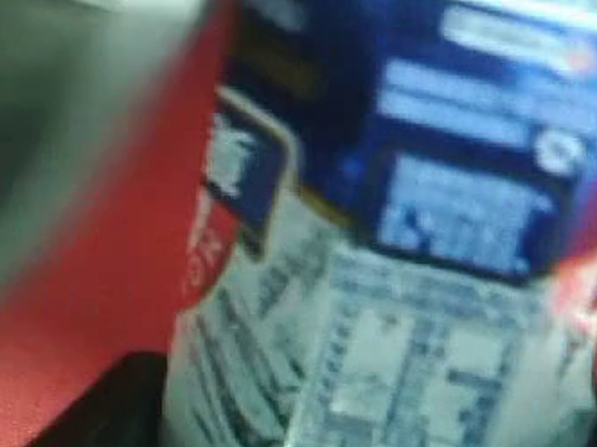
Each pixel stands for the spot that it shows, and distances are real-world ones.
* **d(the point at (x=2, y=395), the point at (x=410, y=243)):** 9.4 centimetres.
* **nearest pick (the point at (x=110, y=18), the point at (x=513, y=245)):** The point at (x=513, y=245).
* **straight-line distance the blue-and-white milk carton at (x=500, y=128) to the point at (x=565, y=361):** 2.7 centimetres.
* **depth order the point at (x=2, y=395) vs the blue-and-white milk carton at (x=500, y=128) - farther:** The point at (x=2, y=395).
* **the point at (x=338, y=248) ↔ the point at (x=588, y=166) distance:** 2.4 centimetres.
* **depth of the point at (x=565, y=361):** 8.9 centimetres.
